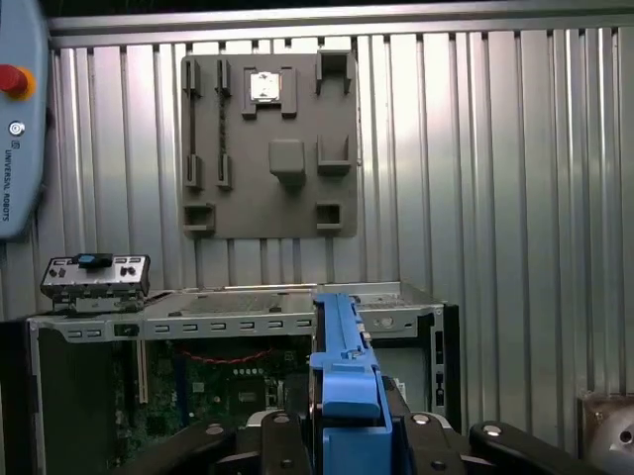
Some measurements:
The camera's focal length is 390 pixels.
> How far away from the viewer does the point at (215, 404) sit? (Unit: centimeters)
45.6 cm.
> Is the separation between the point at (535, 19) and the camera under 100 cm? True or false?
True.
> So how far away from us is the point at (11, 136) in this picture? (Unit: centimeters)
43.0 cm.
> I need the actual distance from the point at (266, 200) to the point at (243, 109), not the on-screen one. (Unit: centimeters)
10.8 cm.
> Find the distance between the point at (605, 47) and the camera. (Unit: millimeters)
475 mm.
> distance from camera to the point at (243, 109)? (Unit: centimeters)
45.2 cm.
